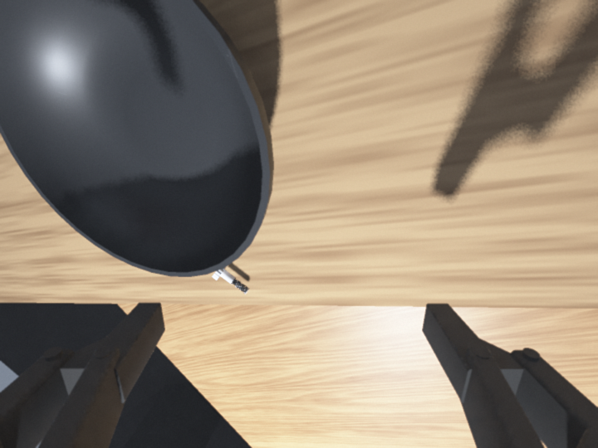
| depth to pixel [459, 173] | 0.14 m. |
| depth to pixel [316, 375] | 0.25 m. |
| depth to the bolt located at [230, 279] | 0.21 m. |
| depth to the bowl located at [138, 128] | 0.17 m. |
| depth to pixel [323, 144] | 0.15 m. |
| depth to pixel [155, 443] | 2.03 m. |
